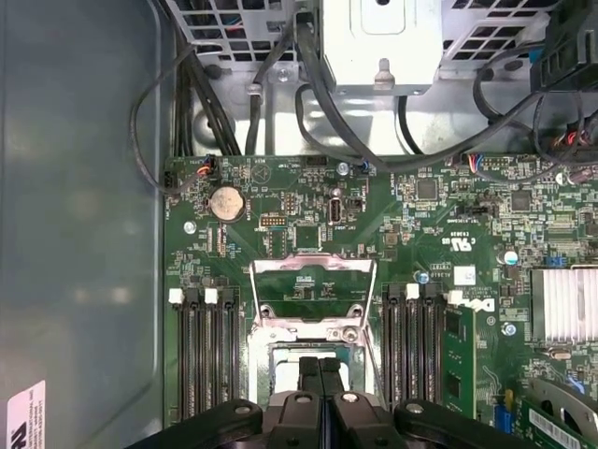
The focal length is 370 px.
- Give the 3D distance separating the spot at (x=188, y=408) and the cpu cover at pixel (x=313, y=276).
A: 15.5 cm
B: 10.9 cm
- B: 10.9 cm
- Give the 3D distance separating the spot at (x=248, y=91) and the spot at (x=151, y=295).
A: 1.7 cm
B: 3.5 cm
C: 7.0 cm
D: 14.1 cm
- D: 14.1 cm
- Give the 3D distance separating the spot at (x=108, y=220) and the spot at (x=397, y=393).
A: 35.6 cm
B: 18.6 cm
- B: 18.6 cm
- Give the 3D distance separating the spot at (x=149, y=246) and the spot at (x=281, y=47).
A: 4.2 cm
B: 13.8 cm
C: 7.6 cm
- B: 13.8 cm
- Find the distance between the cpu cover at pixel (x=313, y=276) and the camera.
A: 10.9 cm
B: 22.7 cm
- B: 22.7 cm
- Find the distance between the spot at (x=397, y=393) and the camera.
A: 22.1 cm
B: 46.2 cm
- A: 22.1 cm
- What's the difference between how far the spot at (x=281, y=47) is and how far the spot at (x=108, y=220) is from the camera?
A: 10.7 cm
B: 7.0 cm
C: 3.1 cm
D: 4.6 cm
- D: 4.6 cm
